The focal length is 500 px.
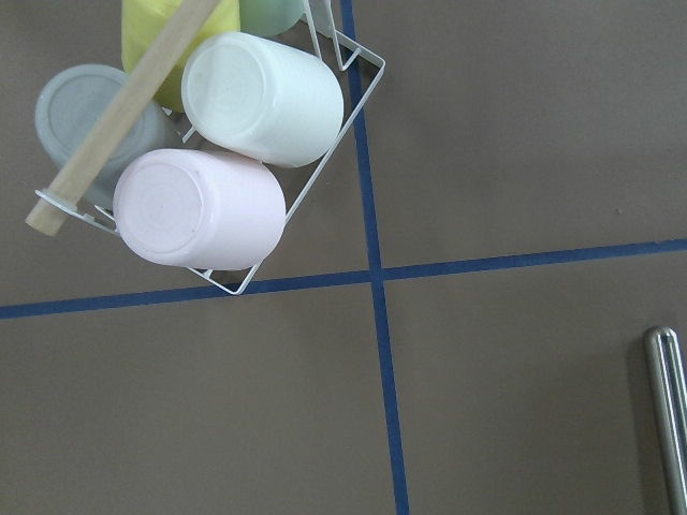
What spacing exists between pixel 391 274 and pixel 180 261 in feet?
0.64

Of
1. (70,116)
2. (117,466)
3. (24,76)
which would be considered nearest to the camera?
(70,116)

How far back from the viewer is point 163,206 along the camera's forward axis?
0.24m

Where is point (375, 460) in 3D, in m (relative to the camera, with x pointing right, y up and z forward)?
(0.024, -0.155, 0.387)

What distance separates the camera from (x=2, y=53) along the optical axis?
0.41 meters

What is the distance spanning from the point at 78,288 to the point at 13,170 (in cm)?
11.3

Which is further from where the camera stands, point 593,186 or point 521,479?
point 593,186

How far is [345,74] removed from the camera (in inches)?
16.51

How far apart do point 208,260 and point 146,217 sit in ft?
0.12

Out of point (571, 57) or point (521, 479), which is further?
point (571, 57)

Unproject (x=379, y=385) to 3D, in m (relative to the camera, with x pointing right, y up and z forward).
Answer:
(0.028, -0.099, 0.393)

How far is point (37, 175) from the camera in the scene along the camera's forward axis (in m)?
0.41

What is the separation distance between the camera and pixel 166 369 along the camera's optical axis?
391mm

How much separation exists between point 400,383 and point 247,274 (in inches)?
5.89

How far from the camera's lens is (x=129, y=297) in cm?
39.6

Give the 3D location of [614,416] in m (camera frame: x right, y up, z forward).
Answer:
(0.214, -0.124, 0.395)

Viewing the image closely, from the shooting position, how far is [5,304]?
394mm

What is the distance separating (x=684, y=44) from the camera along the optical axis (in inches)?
16.90

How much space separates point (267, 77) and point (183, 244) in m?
0.09

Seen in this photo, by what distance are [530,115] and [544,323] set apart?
17.4 centimetres

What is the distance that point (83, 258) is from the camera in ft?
1.31

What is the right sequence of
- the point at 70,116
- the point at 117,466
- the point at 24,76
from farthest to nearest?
the point at 24,76, the point at 117,466, the point at 70,116
